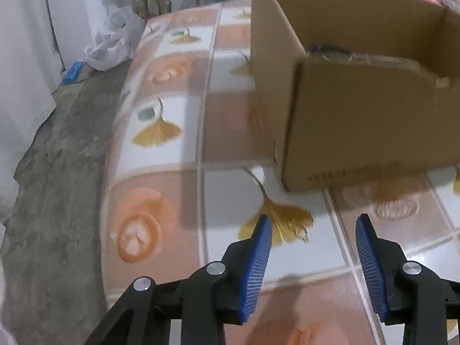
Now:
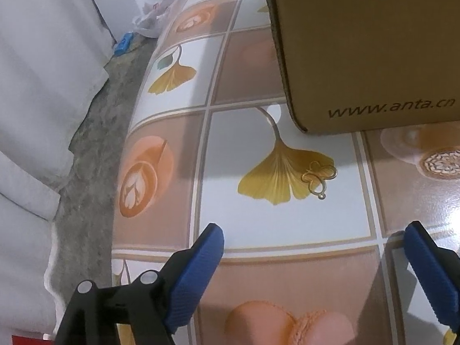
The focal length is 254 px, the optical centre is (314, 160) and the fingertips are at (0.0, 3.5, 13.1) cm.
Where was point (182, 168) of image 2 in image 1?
[185, 221]
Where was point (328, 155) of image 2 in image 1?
[306, 209]
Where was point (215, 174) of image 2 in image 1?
[215, 225]
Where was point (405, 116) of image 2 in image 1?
[362, 176]
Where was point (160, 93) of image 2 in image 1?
[147, 146]
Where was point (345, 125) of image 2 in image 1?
[317, 184]
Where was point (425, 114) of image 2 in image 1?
[376, 174]
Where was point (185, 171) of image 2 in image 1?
[188, 223]
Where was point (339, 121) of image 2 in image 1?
[314, 183]
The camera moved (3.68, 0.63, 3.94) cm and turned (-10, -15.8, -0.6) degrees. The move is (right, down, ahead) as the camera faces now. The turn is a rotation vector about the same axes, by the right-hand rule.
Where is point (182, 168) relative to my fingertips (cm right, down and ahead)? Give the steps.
In image 1: (185, 221)
Lens distortion: significant, but it mostly cancels in the depth
With the camera's turn undone = (185, 221) rotated by (10, 15.8, 0.6) degrees = (266, 171)
Disparity in x = 266 − 182 = 84 px
Pixels from centre = 266 − 314 = -48 px
Depth = (focal length × move right − pixels from centre × move ahead) ÷ disparity = (254 × 3.68 − (-48) × 3.94) ÷ 84 = (934.72 − (-189.12)) ÷ 84 = 1123.84 ÷ 84 = 13.4 cm
Right of the camera ≈ -7.7 cm
Down from the camera ≈ 0.5 cm
Offset = (right, down, depth) − fingertips = (-7.7, 0.5, 13.4) − (0.0, 3.5, 13.1) = (-7.7, -3.0, 0.3) cm
Is that point where the fingertips would close? no
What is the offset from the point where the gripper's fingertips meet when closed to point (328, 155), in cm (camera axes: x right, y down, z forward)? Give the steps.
In image 1: (306, 209)
Lens distortion: small
With the camera's turn undone = (306, 209) rotated by (10, 15.8, 0.6) degrees = (377, 165)
Disparity in x = 377 − 328 = 49 px
Pixels from centre = 377 − 314 = 63 px
Depth = (focal length × move right − pixels from centre × move ahead) ÷ disparity = (254 × 3.68 − 63 × 3.94) ÷ 49 = (934.72 − 248.22) ÷ 49 = 686.5 ÷ 49 = 14.0 cm
Right of the camera = (x − centre x) × depth ÷ focal length = (328 − 314) × 14.0 ÷ 254 = 0.8 cm
Down from the camera = (y − centre y) × depth ÷ focal length = (155 − 160) × 14.0 ÷ 254 = -0.3 cm
Offset = (right, down, depth) − fingertips = (0.8, -0.3, 14.0) − (0.0, 3.5, 13.1) = (0.8, -3.8, 0.9) cm
Is that point where the fingertips would close? no
